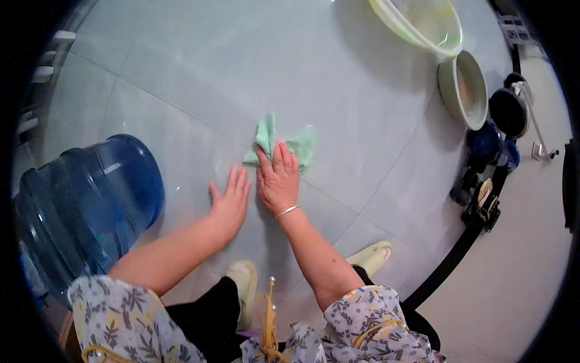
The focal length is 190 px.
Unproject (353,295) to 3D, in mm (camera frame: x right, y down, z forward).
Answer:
(87, 161, 230)

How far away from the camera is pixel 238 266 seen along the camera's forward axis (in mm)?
472

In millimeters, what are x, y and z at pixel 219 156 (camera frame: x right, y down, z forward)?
(-170, -69, 388)

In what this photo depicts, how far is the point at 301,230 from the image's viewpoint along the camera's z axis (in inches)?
13.84

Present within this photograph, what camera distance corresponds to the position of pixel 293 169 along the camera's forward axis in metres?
0.407

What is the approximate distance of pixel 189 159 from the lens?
1.238ft

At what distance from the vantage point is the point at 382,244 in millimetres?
525

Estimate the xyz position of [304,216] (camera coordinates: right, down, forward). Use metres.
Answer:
(0.021, 0.064, 0.397)

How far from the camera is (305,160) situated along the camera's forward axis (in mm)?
418

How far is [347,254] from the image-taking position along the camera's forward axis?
56.4 cm

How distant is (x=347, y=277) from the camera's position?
270mm

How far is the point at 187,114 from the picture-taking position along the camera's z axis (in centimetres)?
34.5

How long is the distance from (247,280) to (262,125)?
1.361 feet
